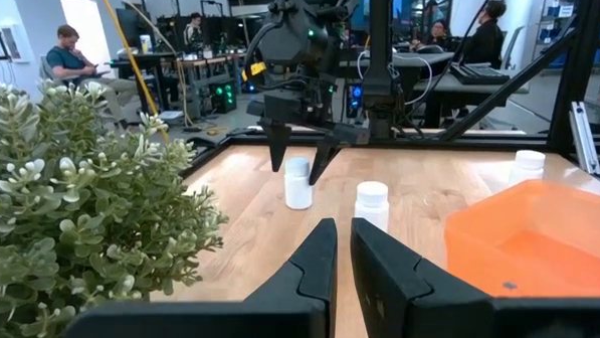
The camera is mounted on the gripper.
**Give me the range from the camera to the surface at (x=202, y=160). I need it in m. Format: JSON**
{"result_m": 0.686}

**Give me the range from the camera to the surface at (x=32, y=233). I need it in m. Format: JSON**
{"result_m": 0.152}

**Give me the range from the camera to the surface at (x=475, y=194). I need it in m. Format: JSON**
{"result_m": 0.499}

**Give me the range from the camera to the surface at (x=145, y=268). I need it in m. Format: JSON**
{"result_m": 0.181}

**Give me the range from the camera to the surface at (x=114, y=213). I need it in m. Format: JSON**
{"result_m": 0.155}

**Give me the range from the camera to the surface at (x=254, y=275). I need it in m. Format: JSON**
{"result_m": 0.358}

